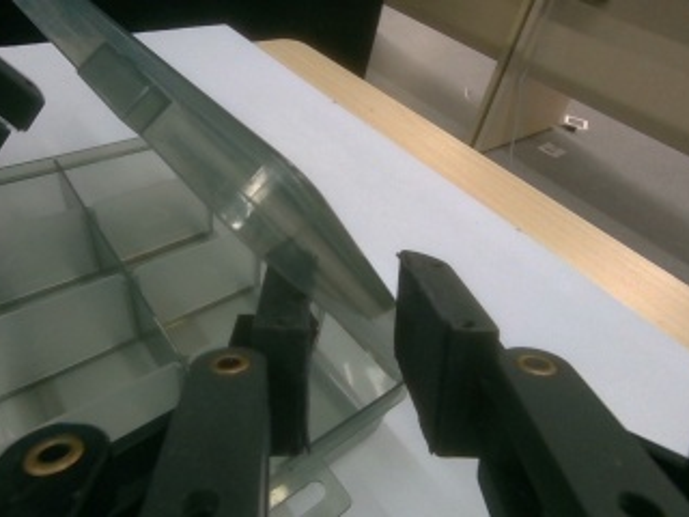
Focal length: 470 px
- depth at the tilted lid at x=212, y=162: 88 millimeters
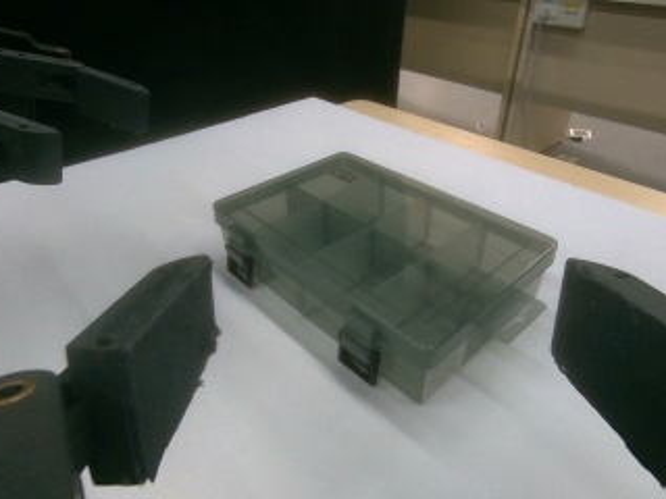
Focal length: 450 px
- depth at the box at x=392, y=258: 300 millimeters
